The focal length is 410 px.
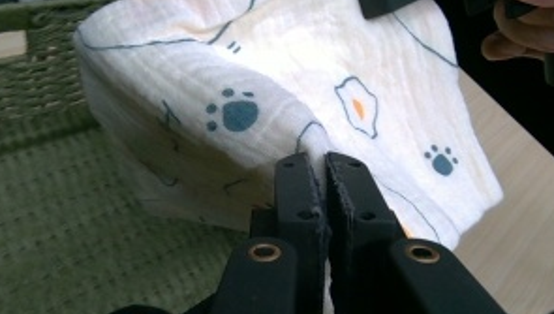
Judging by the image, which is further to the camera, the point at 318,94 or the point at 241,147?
the point at 318,94

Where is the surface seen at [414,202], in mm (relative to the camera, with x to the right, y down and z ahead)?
(56, 18, 166)

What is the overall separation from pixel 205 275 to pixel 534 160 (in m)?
0.51

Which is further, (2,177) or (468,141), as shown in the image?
(2,177)

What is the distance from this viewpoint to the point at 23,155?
1.099 ft

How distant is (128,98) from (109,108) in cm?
2.5

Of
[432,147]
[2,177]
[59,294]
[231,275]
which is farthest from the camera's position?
[2,177]

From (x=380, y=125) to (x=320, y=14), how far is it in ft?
0.18

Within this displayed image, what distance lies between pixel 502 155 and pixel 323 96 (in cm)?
49.2

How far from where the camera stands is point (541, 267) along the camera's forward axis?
0.47m

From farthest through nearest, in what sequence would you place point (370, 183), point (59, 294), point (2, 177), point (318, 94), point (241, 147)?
point (2, 177)
point (59, 294)
point (318, 94)
point (241, 147)
point (370, 183)

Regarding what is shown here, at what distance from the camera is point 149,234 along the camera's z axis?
33.2 centimetres

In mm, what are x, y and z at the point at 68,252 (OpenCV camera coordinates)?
(-156, 72, 305)

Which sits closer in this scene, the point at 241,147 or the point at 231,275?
the point at 231,275

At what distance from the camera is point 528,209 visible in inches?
20.31

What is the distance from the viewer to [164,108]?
0.12 metres

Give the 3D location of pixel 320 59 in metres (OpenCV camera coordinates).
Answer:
(0.019, -0.042, 0.175)

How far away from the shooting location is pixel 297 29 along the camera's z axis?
0.570 ft

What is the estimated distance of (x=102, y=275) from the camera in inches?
11.95

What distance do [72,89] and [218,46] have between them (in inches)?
10.26

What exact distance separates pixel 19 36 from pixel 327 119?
38.8 cm

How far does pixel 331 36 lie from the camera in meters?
0.18

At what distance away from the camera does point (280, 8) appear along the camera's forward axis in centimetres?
17.1
